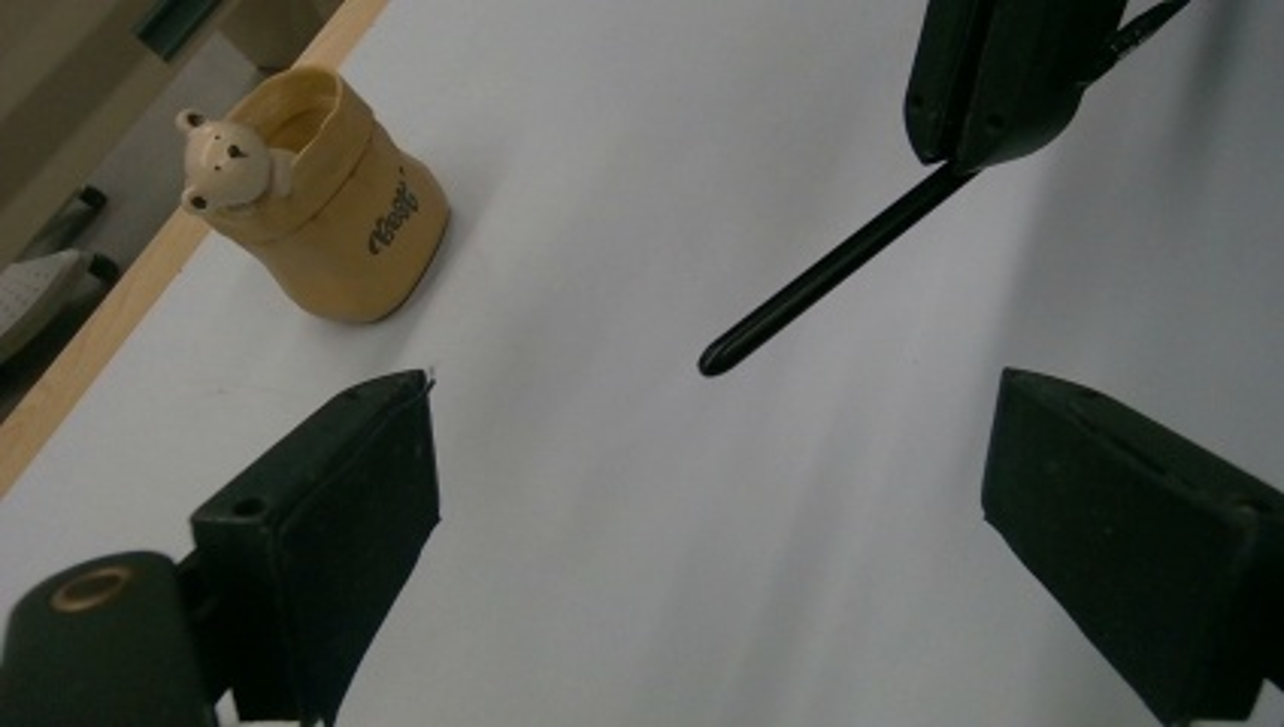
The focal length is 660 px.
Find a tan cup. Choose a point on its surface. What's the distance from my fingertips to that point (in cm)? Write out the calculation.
Where the fingertips would meet: at (698, 406), depth ~ 11.4 cm
Tan cup: at (346, 234), depth ~ 26.3 cm
Forward = object depth - fingertip depth = 26.3 - 11.4 = 14.9 cm
Right of the fingertips ~ -12.8 cm
Down from the fingertips ~ -5.9 cm
Total distance = sqrt(forward**2 + right**2 + down**2) = sqrt(14.9**2 + (-12.8)**2 + (-5.9)**2) = 20.5 cm
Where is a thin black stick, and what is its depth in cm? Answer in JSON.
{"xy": [876, 234], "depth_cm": 12.3}
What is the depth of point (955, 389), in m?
0.20
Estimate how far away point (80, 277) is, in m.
1.55
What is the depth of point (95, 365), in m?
0.39
